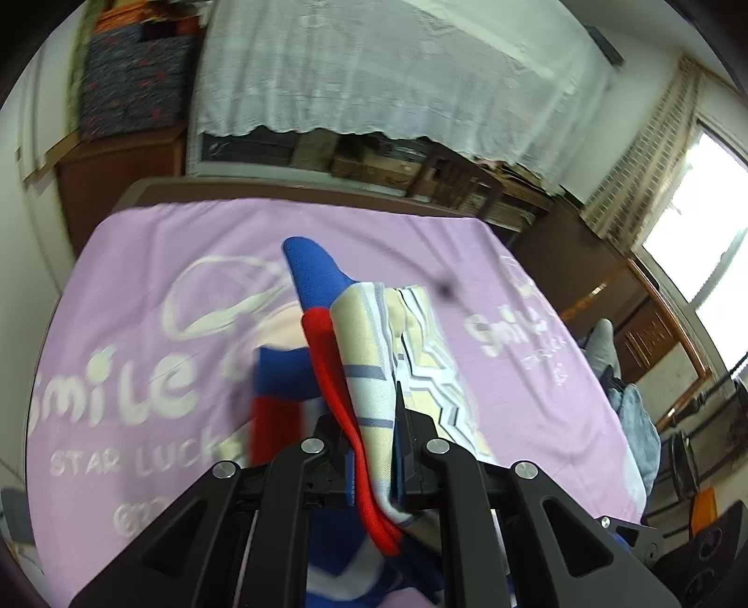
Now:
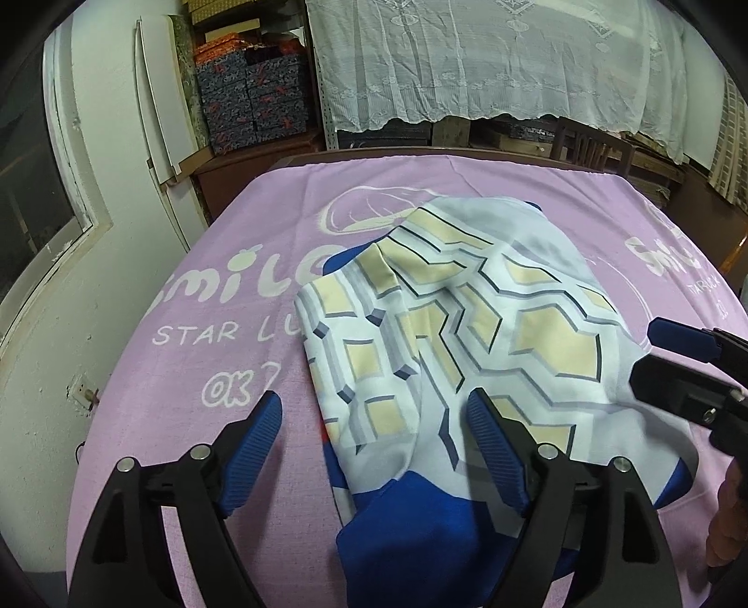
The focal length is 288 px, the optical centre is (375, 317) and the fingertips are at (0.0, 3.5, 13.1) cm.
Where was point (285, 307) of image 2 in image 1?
[152, 437]
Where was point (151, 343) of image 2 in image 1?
[50, 473]
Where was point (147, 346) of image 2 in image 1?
[49, 478]
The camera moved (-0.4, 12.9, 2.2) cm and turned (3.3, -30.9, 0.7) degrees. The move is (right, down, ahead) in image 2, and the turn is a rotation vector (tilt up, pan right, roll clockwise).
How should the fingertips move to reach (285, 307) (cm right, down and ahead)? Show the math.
Same point in image 1: (152, 437)
Lens distortion: too large to triangulate
Estimated depth ~ 22.9 cm
Right of the camera ~ -7.4 cm
Down from the camera ~ -0.9 cm
Offset = (right, down, depth) - fingertips = (-7.4, -0.9, 22.9) - (0.0, 3.5, 13.1) = (-7.4, -4.4, 9.8) cm
If I closed now, would that point be between the fingertips? no
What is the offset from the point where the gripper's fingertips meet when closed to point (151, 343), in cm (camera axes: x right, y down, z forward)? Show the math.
Same point in image 1: (50, 473)
Lens distortion: too large to triangulate
Estimated depth ~ 20.2 cm
Right of the camera ~ -20.4 cm
Down from the camera ~ 2.3 cm
Offset = (right, down, depth) - fingertips = (-20.4, 2.3, 20.2) - (0.0, 3.5, 13.1) = (-20.4, -1.2, 7.1) cm
If I closed now, would that point be between the fingertips? no
